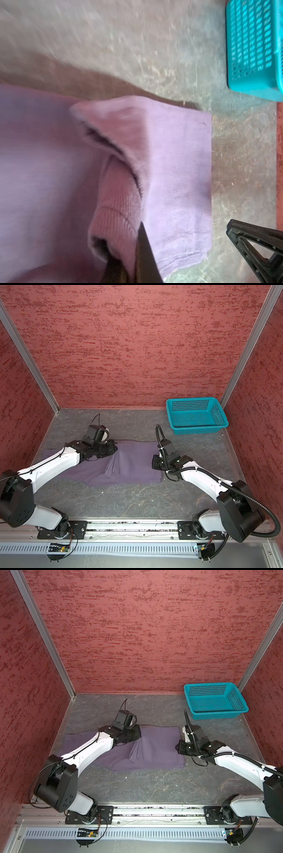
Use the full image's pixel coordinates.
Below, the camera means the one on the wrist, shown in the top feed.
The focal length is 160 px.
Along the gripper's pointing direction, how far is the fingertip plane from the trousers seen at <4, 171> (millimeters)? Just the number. 62
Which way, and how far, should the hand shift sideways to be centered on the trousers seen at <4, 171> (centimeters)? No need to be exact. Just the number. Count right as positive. -12
